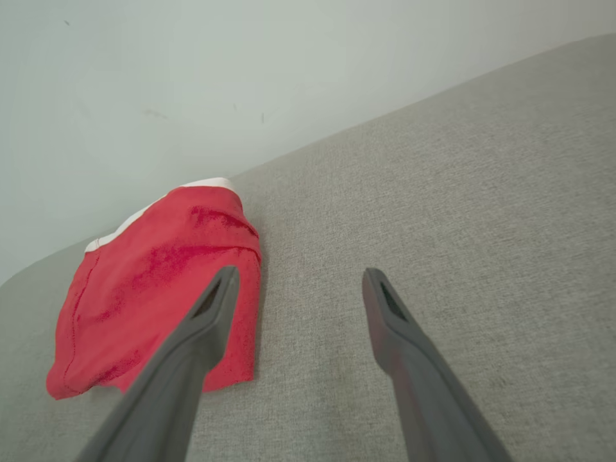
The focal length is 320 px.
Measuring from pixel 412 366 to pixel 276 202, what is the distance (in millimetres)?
249

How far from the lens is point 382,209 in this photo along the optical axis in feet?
0.797

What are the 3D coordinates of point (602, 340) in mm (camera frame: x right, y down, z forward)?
(133, 49, 138)

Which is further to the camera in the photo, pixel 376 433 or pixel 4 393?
pixel 4 393

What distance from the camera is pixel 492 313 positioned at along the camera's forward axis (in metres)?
0.163

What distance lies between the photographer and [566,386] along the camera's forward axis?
13.3 centimetres

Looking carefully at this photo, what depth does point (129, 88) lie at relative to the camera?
49.3cm

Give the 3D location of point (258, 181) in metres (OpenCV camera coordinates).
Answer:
(-0.057, -0.057, 0.362)

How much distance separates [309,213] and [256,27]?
1.070 feet

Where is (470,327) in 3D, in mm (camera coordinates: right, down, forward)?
(84, 50, 163)

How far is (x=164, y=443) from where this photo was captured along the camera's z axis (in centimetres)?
5.8

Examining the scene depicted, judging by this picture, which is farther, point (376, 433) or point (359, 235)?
point (359, 235)

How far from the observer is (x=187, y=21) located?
43.0 cm

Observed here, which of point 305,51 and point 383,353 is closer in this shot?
point 383,353

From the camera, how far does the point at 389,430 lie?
0.148 meters

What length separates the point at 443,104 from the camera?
0.327 metres

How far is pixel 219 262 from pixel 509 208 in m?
0.197

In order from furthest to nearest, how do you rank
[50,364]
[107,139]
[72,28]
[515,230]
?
1. [107,139]
2. [72,28]
3. [50,364]
4. [515,230]

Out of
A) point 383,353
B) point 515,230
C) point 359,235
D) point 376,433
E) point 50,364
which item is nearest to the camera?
point 383,353

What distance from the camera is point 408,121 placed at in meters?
0.332

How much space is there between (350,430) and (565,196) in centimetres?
18.7

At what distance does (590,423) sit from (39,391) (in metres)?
0.381
